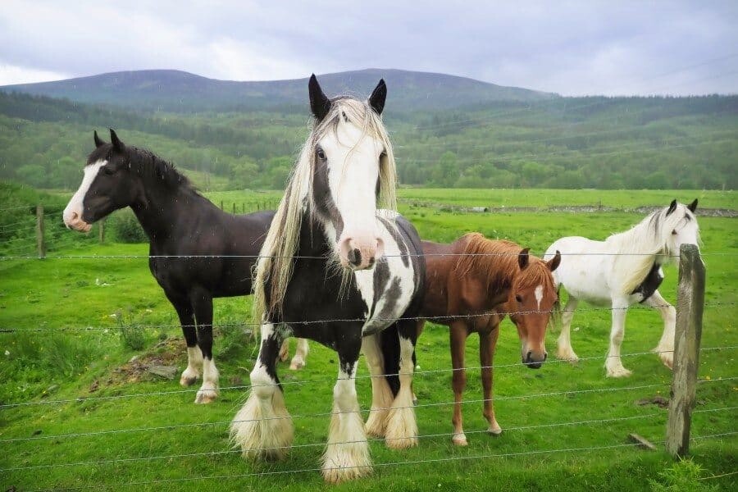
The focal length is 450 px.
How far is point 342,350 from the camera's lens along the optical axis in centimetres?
327

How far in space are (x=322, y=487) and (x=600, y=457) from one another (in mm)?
2593

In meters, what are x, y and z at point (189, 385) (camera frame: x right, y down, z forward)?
(-2.24, 1.74, 5.66)

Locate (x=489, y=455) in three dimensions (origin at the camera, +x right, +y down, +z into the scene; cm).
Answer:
(104, 182, 394)

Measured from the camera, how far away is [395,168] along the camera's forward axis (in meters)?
2.88

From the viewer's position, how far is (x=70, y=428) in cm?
437

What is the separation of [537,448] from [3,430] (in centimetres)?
526

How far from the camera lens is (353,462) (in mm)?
3443

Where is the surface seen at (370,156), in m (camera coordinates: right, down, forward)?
(0.01, -0.53, 2.67)

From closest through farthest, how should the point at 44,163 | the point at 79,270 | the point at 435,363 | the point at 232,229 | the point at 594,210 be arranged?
the point at 232,229
the point at 435,363
the point at 79,270
the point at 594,210
the point at 44,163

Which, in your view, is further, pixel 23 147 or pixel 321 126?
pixel 23 147

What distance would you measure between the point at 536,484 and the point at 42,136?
273ft

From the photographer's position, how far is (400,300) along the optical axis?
4.27 m

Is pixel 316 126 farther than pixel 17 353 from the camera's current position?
No

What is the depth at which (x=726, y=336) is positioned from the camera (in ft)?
27.2

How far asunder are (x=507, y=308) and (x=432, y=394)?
7.11 ft

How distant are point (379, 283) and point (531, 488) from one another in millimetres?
1881

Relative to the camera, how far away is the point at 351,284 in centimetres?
324

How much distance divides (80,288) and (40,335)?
4.62 meters

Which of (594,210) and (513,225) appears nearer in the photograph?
(513,225)

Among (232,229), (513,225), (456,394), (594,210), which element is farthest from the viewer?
(594,210)

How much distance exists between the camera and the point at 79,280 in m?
11.9

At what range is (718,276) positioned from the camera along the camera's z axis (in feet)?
48.1
